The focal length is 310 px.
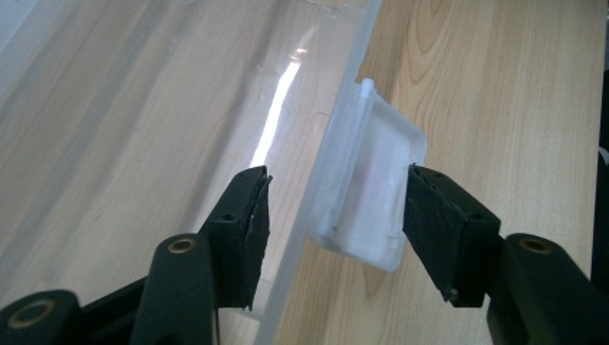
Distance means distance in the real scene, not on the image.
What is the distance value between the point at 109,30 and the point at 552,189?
0.34 metres

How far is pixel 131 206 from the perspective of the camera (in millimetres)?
202

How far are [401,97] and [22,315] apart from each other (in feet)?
0.73

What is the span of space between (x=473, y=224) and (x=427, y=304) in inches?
5.49

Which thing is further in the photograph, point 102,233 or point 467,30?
point 467,30

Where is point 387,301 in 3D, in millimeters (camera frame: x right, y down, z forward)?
(50, 77, 185)

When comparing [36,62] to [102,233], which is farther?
[36,62]

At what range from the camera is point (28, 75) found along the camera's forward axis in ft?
0.76

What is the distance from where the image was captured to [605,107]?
0.22 metres

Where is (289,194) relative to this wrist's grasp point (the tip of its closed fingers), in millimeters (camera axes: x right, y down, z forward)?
(-20, 8, 91)

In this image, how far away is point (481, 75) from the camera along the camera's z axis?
0.23m

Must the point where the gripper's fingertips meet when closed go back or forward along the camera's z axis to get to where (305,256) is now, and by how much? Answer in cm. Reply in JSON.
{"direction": "forward", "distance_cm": 8.0}

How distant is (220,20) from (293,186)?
0.481 feet

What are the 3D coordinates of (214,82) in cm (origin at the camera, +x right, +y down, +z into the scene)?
(-6.5, -6.6, 22.8)

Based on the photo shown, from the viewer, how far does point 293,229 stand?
0.647 ft

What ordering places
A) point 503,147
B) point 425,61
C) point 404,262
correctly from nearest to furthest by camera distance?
point 404,262
point 503,147
point 425,61

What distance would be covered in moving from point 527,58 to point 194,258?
0.27 m

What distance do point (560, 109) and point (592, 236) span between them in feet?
0.29

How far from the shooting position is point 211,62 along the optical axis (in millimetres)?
233

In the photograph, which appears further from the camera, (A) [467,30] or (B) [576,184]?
(A) [467,30]

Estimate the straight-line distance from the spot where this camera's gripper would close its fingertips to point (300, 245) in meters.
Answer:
0.09

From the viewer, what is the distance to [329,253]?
0.19 meters

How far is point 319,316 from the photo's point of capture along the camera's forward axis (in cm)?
18.3

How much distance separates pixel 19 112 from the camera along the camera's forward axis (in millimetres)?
222

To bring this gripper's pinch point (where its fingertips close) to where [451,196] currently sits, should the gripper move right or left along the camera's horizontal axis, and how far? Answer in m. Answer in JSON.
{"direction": "right", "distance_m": 0.027}

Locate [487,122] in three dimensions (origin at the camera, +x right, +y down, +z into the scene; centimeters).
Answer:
(13.0, -3.4, 21.7)

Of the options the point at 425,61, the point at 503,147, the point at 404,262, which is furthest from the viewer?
the point at 425,61
